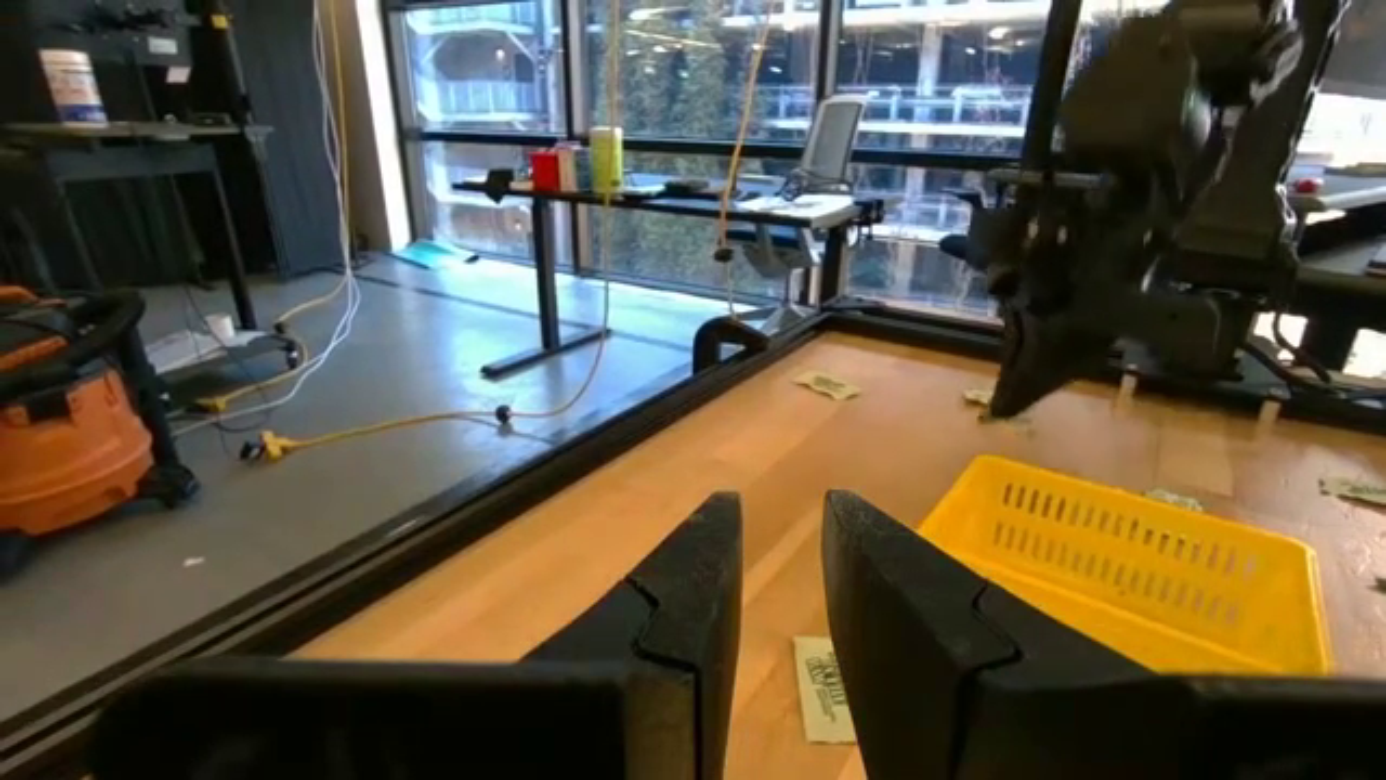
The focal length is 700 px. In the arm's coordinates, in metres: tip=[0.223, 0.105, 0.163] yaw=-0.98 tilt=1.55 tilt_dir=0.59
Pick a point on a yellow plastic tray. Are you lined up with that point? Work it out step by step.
Yellow plastic tray: at (1185, 586)
Spot straight below the gripper: below the picture
Error right in the picture ≈ 0.244 m
Error up in the picture ≈ 0.198 m
Picture right, in the arm's axes = (cos(yaw), sin(yaw)) = (cos(-0.98), sin(-0.98)) = (0.557, -0.830)
Picture up, in the arm's axes = (-sin(yaw), cos(yaw)) = (0.830, 0.557)
Move = error right × picture right + error up × picture up = 0.244 × (0.557, -0.830) + 0.198 × (0.830, 0.557) = (0.300, -0.092) m
Goal = tip + move = (0.223, 0.105) + (0.300, -0.092) = (0.523, 0.013) m
Length of the move = √(0.300² + (-0.092)²) = 0.314 m
Lined up (within 0.02 m)? 0.314 ≥ 0.02, so no
